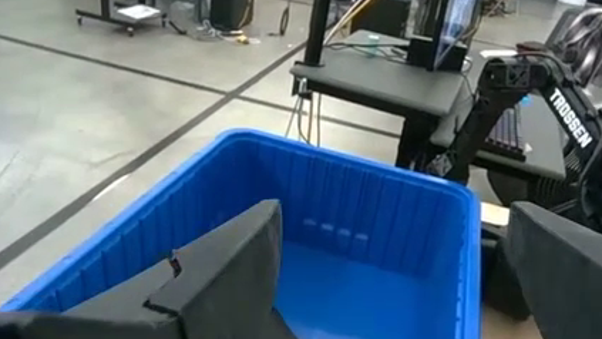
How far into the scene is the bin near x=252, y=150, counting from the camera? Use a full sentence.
The bin near x=252, y=150 is at a depth of 0.82 m.

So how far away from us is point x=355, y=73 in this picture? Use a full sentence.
From the viewpoint of this photo, point x=355, y=73 is 1.28 m away.

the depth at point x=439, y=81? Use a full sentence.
By my estimate, point x=439, y=81 is 1.28 m from the camera.

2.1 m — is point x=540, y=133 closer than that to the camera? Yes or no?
yes

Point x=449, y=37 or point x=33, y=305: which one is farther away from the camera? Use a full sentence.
As for point x=449, y=37 and point x=33, y=305, the farther away is point x=449, y=37.

